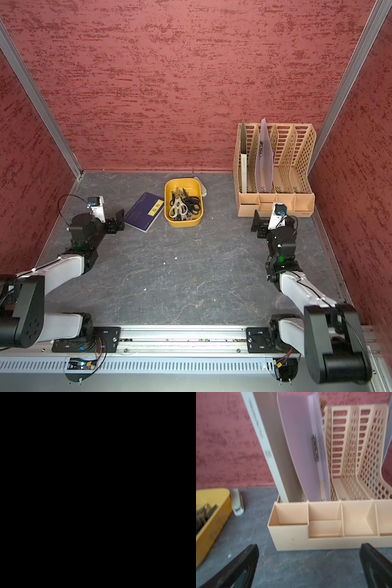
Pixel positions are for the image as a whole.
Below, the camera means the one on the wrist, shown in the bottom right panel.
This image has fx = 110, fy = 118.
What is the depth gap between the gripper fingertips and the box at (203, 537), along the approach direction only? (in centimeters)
I'd say 11.6 centimeters.
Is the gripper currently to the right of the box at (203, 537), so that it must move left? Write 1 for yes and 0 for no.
1
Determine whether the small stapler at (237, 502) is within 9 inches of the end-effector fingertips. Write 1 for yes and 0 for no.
0
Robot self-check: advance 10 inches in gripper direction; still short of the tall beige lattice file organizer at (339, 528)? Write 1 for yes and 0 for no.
0
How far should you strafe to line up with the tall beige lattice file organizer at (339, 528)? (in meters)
That's 0.077 meters right.
